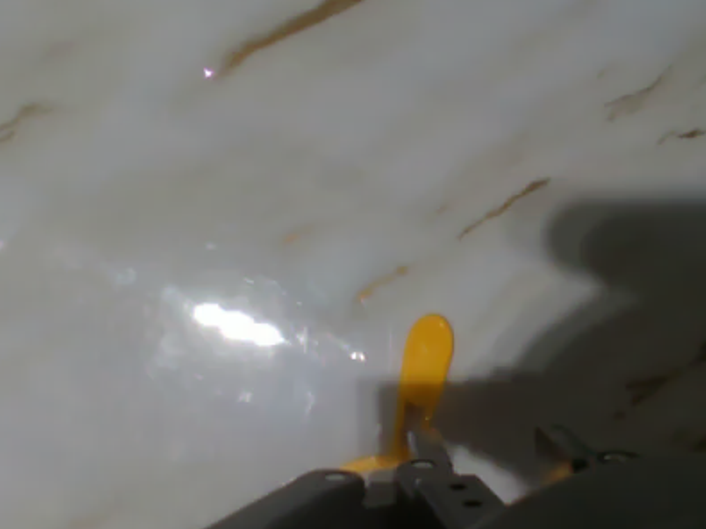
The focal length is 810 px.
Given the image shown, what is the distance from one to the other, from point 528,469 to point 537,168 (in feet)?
0.310

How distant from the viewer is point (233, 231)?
264 mm

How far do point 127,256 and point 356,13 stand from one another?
10.9 centimetres

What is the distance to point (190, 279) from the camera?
0.264 meters

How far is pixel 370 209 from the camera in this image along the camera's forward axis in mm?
261

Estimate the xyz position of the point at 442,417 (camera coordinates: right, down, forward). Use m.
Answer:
(0.028, 0.048, 0.256)

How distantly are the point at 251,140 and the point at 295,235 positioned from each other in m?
0.035

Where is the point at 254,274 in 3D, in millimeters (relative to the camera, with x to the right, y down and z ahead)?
(-32, 3, 263)

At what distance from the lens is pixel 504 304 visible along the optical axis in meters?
0.256

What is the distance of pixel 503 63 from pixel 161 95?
0.367 ft

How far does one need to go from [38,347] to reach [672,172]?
0.212 meters

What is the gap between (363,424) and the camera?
0.258m

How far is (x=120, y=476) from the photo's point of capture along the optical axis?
263 millimetres

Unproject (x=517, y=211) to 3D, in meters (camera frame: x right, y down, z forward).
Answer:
(0.052, -0.017, 0.257)

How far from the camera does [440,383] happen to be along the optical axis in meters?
0.257

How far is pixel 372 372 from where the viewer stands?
25.8 centimetres

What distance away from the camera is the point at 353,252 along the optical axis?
0.261 m

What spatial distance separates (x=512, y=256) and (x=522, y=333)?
0.025 meters
